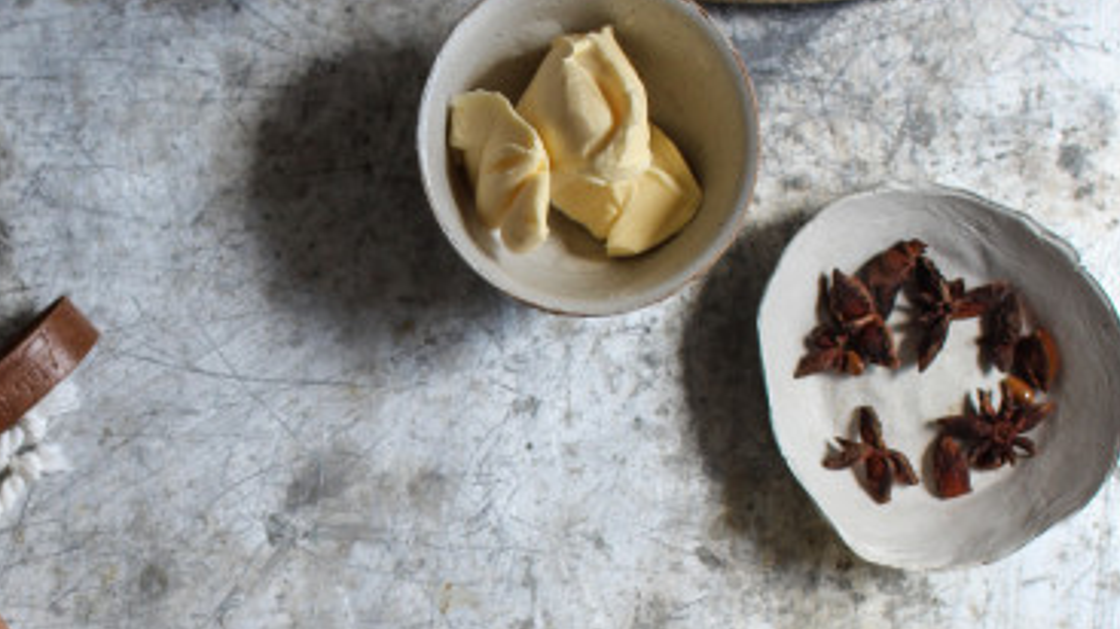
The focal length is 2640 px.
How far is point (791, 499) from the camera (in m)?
0.699
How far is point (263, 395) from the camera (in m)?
0.695
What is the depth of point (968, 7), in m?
0.703
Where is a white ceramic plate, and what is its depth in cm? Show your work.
Location: (947, 380)
Edge pixels: (846, 196), (1033, 538)
Size in pixels = √((1033 − 846)² + (538 − 196)²) = 390 px
Actual size ≈ 10.0 cm
Depth = focal length × actual size / size in pixels = 2640 × 10.0 / 390 = 67.7 cm
